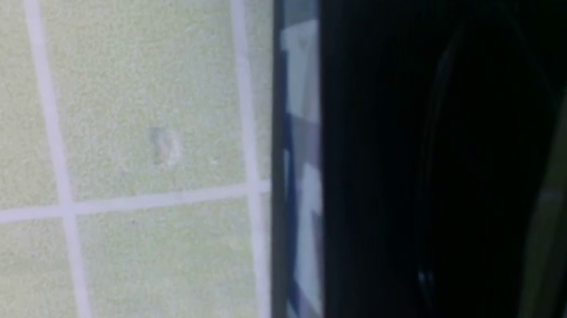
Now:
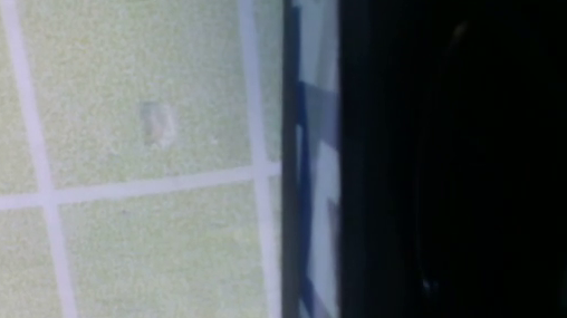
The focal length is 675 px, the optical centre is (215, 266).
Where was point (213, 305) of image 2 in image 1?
[211, 305]
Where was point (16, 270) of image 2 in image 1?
[37, 273]
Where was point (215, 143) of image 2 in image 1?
[215, 163]
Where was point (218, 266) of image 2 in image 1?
[215, 270]
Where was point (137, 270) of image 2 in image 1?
[144, 274]
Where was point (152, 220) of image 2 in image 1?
[158, 230]
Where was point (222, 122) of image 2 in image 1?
[221, 145]
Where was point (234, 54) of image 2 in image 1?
[232, 87]
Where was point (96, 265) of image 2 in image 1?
[108, 269]
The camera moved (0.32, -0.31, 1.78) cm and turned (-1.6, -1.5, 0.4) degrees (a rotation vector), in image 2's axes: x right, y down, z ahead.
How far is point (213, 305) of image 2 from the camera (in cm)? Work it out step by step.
Match in image 1: (211, 305)
Lens distortion: small
With the camera's turn undone = (211, 305) rotated by (1.6, 1.5, -0.4) degrees = (229, 286)
Shift in y = 286 - 305 = -19 px
Pixels from centre = 286 - 266 = 20 px
Depth = (focal length * move down - pixels from centre * move ahead) / shift = (675 * (-0.31) - 20 * 1.78) / (-19) = (-209.25 - 35.6) / (-19) = -244.85 / (-19) = 12.9 cm
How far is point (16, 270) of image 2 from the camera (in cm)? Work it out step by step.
Match in image 1: (37, 273)
Lens distortion: small
With the camera's turn undone = (37, 273) rotated by (1.6, 1.5, -0.4) degrees = (56, 255)
Shift in x = 56 - 16 = 40 px
Pixels from centre = 56 - 215 = -159 px
Depth = (focal length * move right - pixels from centre * move ahead) / shift = (675 * 0.32 - (-159) * 1.78) / 40 = (216 - (-283.02)) / 40 = 499.02 / 40 = 12.5 cm
